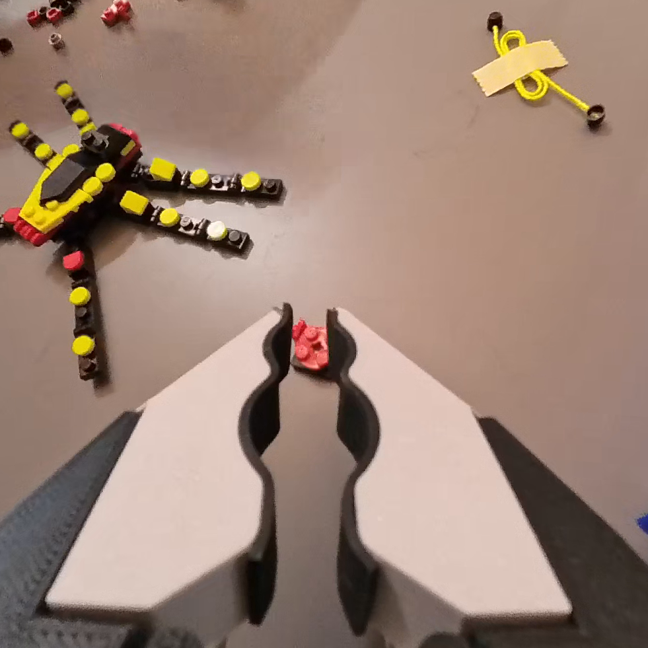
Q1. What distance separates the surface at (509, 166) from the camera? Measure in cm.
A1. 21.1 cm

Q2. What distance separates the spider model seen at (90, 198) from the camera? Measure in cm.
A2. 22.4 cm

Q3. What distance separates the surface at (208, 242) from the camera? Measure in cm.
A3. 22.5 cm

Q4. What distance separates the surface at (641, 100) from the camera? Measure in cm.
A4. 21.2 cm

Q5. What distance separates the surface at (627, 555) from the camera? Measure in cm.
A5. 6.9 cm

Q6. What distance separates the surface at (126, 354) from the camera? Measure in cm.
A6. 20.9 cm

